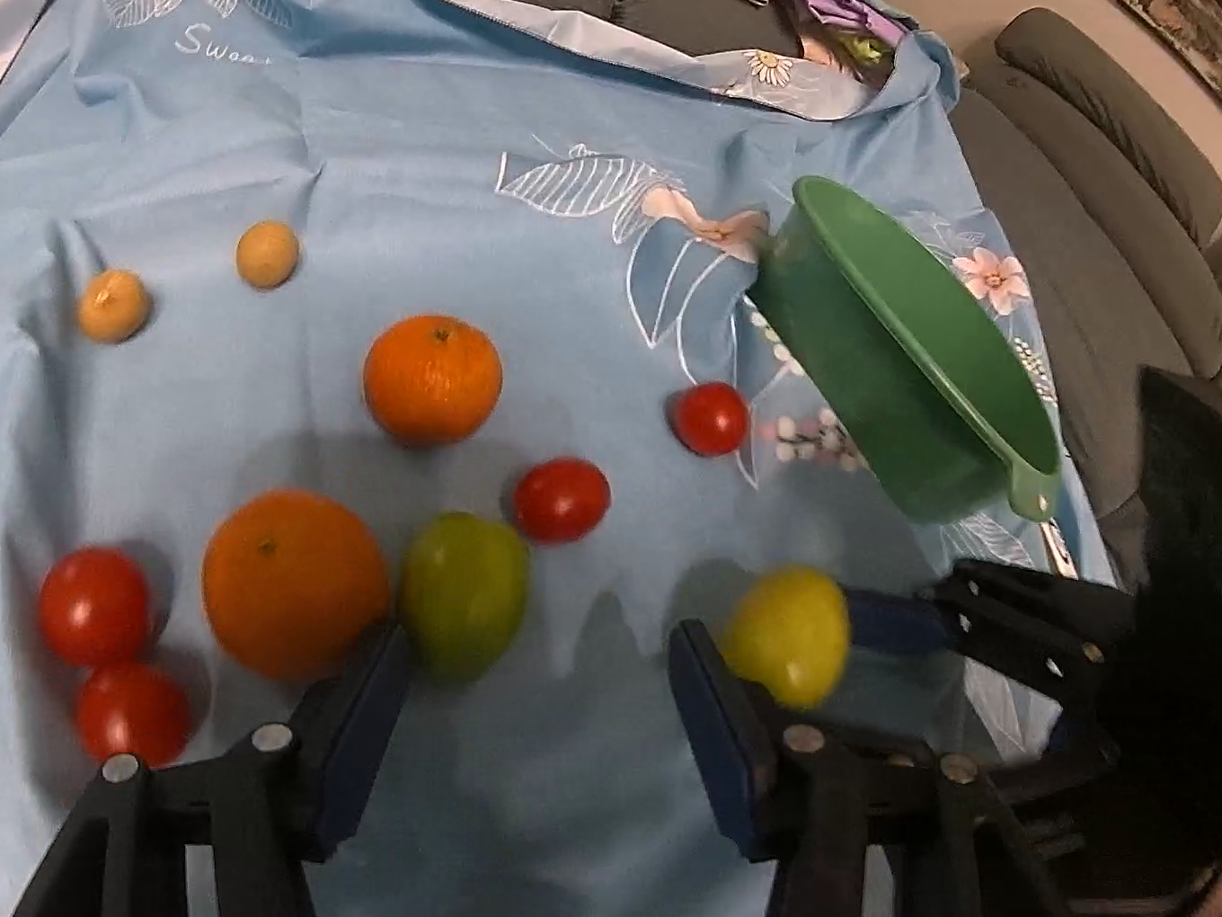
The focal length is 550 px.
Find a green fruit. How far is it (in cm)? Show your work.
Position in the image: (464, 575)
Edges: (447, 680), (477, 517)
Size in pixels = √((477 − 447)² + (680 − 517)²) = 166 px
True size ≈ 4.0 cm
Depth = focal length × true size / size in pixels = 550 × 4.0 / 166 = 13.3 cm
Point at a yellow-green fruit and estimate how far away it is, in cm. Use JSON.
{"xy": [788, 636], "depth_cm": 12.2}
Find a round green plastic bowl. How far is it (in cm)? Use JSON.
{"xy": [923, 380], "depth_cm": 16.7}
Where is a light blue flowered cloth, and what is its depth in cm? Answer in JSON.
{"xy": [538, 900], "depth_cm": 10.6}
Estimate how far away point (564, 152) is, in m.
0.309
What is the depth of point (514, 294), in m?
0.219
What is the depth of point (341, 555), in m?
0.110
